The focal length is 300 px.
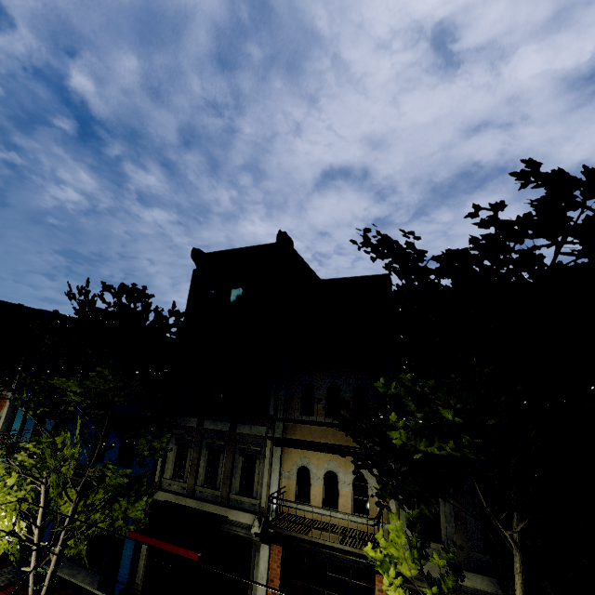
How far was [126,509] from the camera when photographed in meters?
10.1

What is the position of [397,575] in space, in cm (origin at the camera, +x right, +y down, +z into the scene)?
(219, 609, 651)

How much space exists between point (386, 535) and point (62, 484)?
10.0 metres

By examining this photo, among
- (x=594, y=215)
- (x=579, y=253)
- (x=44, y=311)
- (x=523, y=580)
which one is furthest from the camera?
(x=44, y=311)

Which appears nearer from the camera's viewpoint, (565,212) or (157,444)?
(565,212)

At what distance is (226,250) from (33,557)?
12.4 meters

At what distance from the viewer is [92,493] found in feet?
35.4

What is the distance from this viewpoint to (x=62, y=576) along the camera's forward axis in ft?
40.2

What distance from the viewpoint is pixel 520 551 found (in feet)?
16.4

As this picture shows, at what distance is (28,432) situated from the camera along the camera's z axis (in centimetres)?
1608

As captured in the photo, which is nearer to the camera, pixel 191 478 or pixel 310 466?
pixel 310 466

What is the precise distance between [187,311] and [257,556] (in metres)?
9.98

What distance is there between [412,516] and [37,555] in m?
11.3

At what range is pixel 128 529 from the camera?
9266mm

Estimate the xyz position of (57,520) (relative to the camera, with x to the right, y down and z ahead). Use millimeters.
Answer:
(-8009, 7420, 9914)

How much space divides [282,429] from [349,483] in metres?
2.86

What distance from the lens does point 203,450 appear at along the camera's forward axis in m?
12.0

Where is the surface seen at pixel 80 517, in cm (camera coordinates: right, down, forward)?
(-737, 746, 1009)

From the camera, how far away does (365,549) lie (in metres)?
6.50

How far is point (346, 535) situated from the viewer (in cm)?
882

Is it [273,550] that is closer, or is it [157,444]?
[273,550]

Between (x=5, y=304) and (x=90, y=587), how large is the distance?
24.1 metres

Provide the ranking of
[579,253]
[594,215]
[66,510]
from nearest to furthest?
[594,215], [579,253], [66,510]
